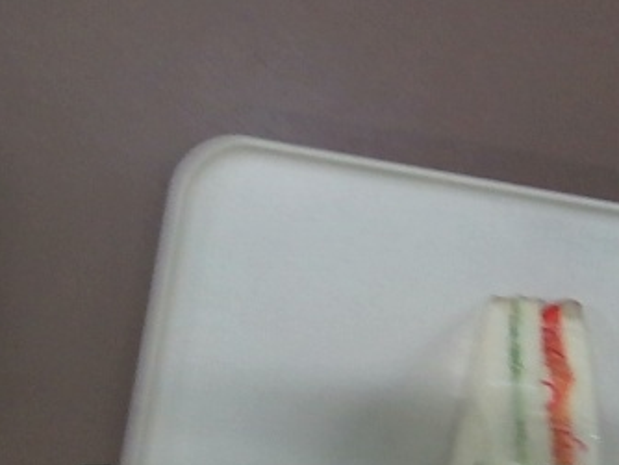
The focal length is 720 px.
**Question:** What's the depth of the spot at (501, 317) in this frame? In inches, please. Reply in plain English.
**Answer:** In camera coordinates, the spot at (501, 317) has a depth of 12.3 inches.

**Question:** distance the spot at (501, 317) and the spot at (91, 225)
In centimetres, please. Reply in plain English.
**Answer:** The distance from the spot at (501, 317) to the spot at (91, 225) is 21.5 centimetres.

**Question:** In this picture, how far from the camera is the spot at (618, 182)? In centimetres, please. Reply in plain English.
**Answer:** From the viewpoint of this photo, the spot at (618, 182) is 36.1 centimetres away.

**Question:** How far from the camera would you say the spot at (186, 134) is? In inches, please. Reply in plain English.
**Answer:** The z-distance from the camera to the spot at (186, 134) is 15.1 inches.

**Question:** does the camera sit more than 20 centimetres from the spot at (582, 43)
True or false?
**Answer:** True

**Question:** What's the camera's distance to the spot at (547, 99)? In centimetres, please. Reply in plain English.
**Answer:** In camera coordinates, the spot at (547, 99) has a depth of 36.6 centimetres.

